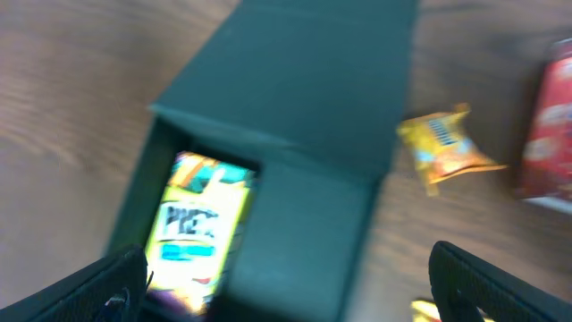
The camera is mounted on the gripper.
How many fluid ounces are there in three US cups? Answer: Three US cups hold 24 US fluid ounces.
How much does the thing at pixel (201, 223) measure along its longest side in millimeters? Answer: 127 mm.
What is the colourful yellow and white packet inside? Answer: The open dark green box
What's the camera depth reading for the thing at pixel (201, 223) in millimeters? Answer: 267 mm.
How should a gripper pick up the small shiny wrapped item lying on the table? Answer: Grip it gently by its wrapper so that whatever is inside isn't crushed.
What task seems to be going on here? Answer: Packing small packets into a box
